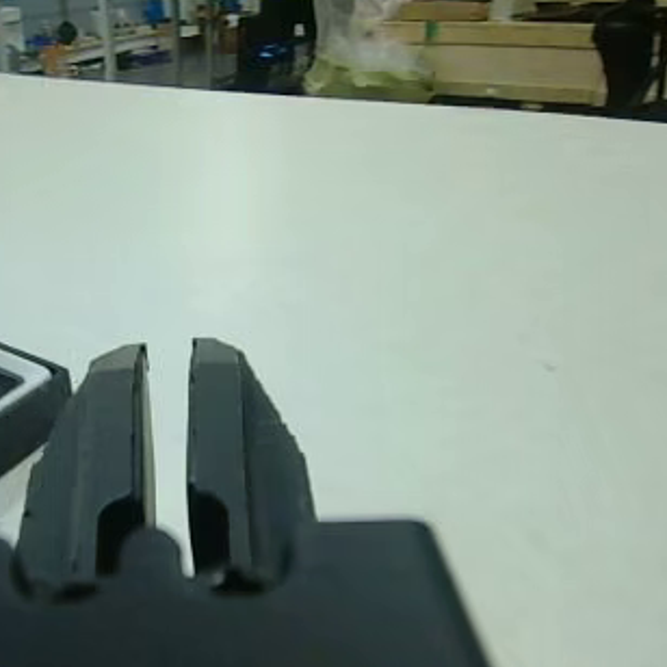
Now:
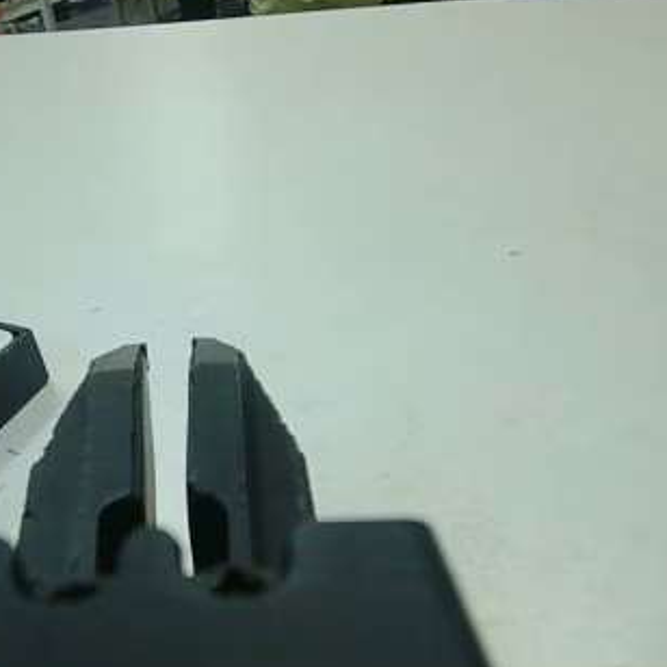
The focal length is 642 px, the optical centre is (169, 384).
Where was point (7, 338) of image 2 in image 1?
[44, 374]
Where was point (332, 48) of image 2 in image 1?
[385, 138]
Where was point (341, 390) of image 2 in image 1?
[365, 476]
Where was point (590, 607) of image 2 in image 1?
out of view
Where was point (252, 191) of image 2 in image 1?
[295, 265]
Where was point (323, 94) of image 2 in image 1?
[373, 181]
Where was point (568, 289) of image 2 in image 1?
[599, 408]
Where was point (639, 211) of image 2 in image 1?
out of view
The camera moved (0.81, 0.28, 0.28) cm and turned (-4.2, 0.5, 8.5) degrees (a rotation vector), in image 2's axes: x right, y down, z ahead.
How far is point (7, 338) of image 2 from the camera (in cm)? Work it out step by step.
In image 1: (44, 374)
Lens distortion: small
With the camera's turn undone = (44, 374) rotated by (4.2, -0.5, -8.5) degrees = (34, 346)
Disparity in x = 34 − 7 = 27 px
Pixels from centre = 34 − 169 = -135 px
Depth = (focal length × move right − pixels from centre × move ahead) / disparity = (642 × 0.81 − (-135) × 0.28) / 27 = (520.02 − (-37.8)) / 27 = 557.82 / 27 = 20.7 cm
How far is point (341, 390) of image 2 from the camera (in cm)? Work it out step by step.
In image 1: (365, 476)
Lens distortion: small
With the camera's turn undone = (365, 476) rotated by (4.2, -0.5, -8.5) degrees = (366, 399)
Disparity in x = 366 − 341 = 25 px
Pixels from centre = 366 − 169 = 197 px
Depth = (focal length × move right − pixels from centre × move ahead) / disparity = (642 × 0.81 − 197 × 0.28) / 25 = (520.02 − 55.16) / 25 = 464.86 / 25 = 18.6 cm
